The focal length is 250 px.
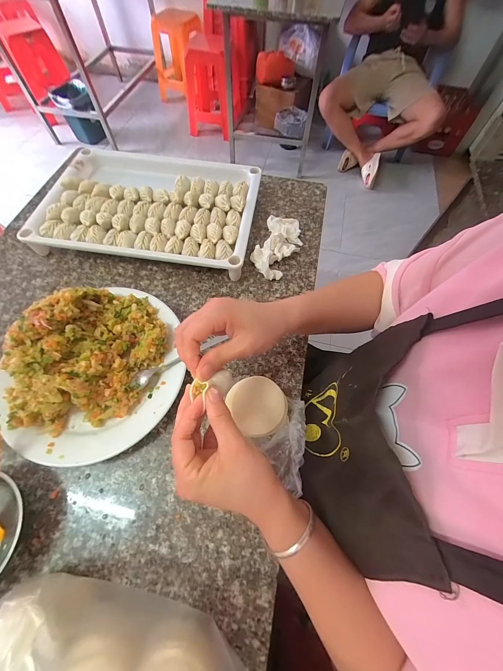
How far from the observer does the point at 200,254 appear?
416 millimetres

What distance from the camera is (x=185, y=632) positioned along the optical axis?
0.755 ft

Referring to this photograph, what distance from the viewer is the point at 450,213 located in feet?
3.771

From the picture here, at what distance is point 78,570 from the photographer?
0.893 feet

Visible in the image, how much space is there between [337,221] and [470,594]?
1.631 metres

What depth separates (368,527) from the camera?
21.3cm

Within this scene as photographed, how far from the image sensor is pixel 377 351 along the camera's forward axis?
0.944ft

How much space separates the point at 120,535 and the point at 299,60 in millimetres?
2727

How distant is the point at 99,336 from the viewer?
1.165 ft

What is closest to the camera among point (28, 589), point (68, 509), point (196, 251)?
point (28, 589)

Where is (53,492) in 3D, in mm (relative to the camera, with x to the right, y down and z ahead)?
(-237, 188, 303)

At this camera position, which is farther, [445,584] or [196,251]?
[196,251]

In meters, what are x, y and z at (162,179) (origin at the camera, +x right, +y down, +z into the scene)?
(-0.193, -0.337, 0.548)

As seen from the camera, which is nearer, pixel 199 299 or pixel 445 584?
pixel 445 584

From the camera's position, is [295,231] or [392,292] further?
[295,231]

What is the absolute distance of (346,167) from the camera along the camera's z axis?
1.700m

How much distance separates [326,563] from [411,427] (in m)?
0.151

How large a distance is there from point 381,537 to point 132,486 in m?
0.270

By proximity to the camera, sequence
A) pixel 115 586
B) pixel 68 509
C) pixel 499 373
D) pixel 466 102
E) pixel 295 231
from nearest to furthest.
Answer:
1. pixel 499 373
2. pixel 115 586
3. pixel 68 509
4. pixel 295 231
5. pixel 466 102

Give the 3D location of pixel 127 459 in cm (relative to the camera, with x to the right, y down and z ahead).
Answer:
(-15.7, 15.7, 32.1)

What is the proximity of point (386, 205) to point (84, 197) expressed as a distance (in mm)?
1715

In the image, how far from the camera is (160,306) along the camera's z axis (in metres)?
0.387

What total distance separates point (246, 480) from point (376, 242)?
1608mm
